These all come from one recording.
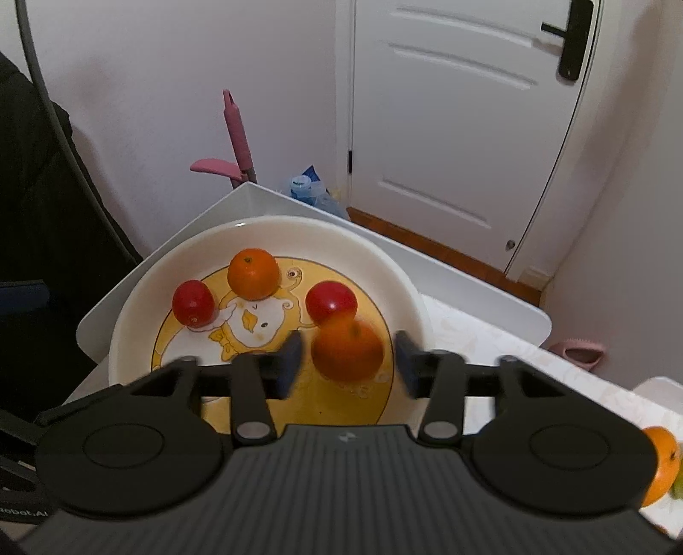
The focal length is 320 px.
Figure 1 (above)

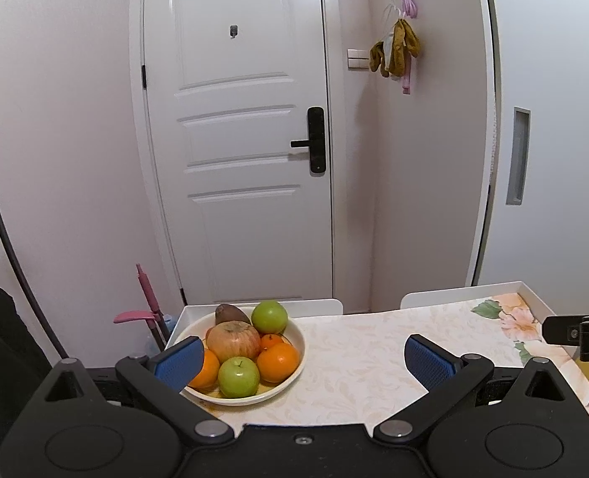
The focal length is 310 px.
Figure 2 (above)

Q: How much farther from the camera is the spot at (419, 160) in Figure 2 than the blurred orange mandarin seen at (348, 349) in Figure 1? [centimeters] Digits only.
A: 66.9
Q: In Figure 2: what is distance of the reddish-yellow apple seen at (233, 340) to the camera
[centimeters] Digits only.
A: 38.4
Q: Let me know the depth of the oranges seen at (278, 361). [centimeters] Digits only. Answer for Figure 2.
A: 36.8
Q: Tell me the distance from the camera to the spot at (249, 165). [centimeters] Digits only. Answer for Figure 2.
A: 126.6
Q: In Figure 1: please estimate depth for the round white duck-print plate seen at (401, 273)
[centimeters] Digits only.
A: 20.2
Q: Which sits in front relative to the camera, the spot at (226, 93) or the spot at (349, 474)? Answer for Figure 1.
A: spot at (349, 474)
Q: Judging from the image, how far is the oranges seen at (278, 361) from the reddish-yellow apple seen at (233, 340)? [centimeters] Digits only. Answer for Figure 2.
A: 6.5
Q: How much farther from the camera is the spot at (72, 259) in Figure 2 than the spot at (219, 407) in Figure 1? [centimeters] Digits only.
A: 59.9
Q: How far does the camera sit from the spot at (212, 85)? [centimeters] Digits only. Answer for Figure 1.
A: 62.5
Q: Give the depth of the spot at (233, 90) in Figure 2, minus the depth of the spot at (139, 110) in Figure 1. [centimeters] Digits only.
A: 65.5
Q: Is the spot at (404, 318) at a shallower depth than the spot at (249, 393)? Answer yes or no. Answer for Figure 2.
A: no
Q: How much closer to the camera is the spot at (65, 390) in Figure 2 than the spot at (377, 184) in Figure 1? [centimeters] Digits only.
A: 120.8
